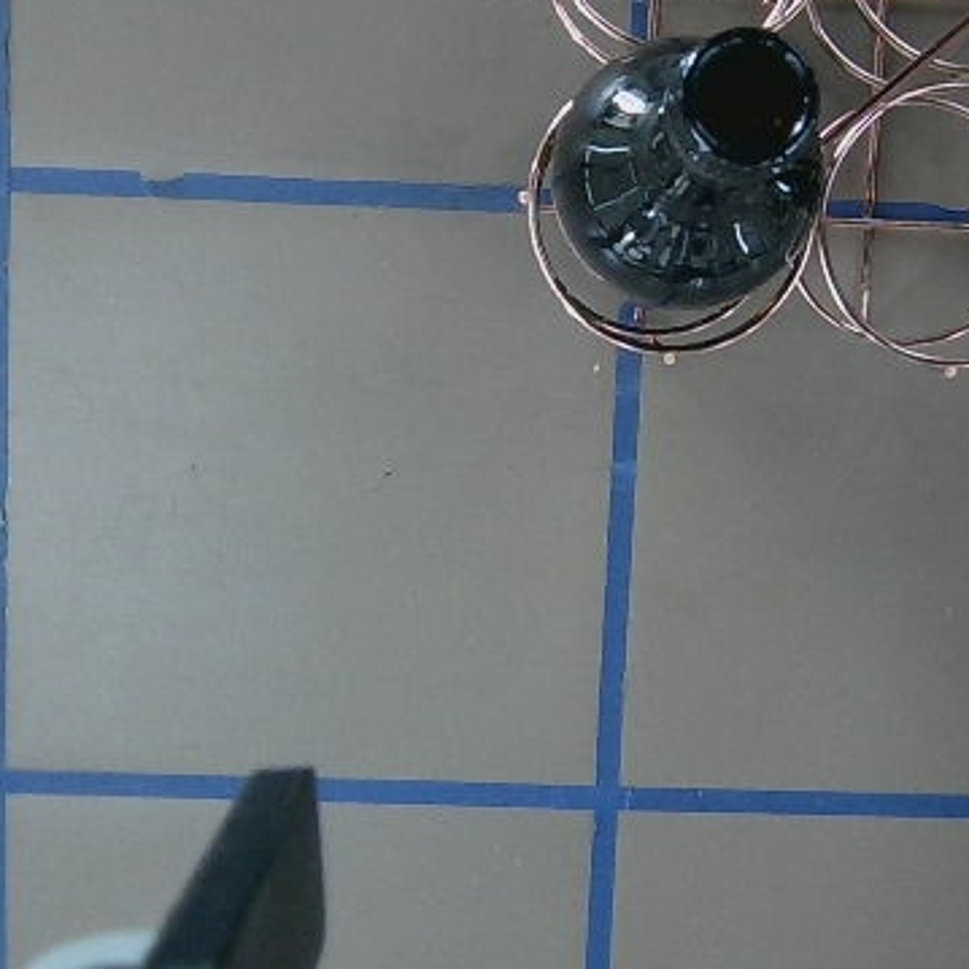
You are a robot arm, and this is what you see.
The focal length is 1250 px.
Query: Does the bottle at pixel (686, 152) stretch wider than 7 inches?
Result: No.
